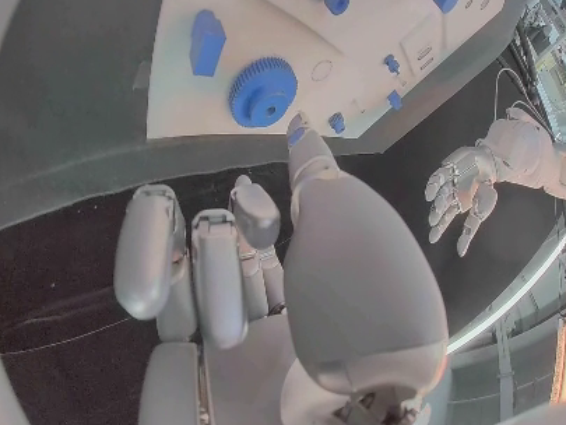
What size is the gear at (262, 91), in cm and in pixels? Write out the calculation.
Actual size ≈ 5.0 cm
Edge pixels: (262, 58), (262, 127)
Size in the image = 127 - 58 = 69 px
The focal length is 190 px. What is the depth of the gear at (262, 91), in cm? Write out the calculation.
Distance from the camera = focal length * actual size / size in the image = 190 * 5.0 / 69 = 13.8 cm
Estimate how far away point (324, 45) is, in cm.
14.5
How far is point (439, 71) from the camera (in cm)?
30.1
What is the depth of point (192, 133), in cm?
15.5
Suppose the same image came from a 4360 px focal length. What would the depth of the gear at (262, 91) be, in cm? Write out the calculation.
Distance from the camera = focal length * actual size / size in the image = 4360 * 5.0 / 69 = 315.9 cm
